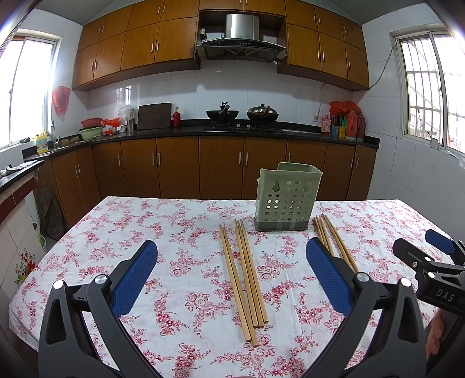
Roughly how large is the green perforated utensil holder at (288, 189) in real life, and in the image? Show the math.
Real size ≈ 15.4 cm
Edges: (285, 230), (291, 162)
Apparent size = √((291 - 285)² + (230 - 162)²) = 68 px
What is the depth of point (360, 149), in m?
1.50
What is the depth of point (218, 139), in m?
1.44
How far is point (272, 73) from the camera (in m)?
1.73
